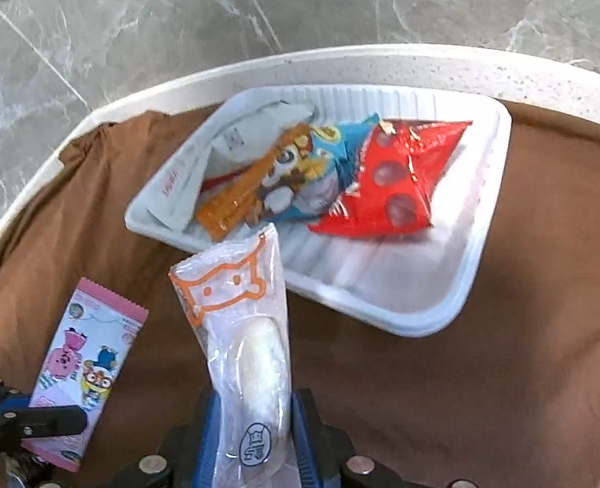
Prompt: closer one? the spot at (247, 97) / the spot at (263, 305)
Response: The spot at (263, 305) is nearer the lens.

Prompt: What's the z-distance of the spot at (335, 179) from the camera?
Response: About 19.3 cm from the camera.

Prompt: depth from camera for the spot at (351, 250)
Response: Maybe 20.7 cm.

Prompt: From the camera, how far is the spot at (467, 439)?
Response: Its depth is about 12.1 cm.

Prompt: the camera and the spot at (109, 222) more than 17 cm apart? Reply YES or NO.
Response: YES.

